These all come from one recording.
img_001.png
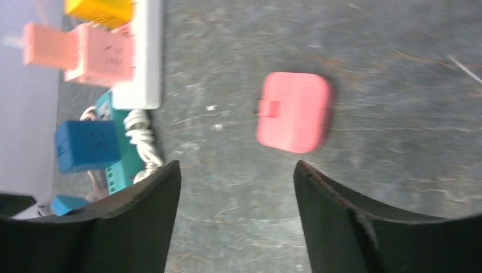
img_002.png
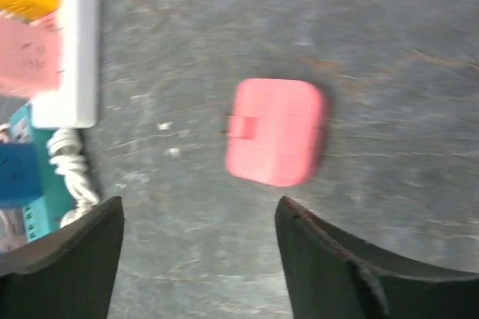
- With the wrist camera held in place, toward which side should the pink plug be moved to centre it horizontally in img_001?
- right
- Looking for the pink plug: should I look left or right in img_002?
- left
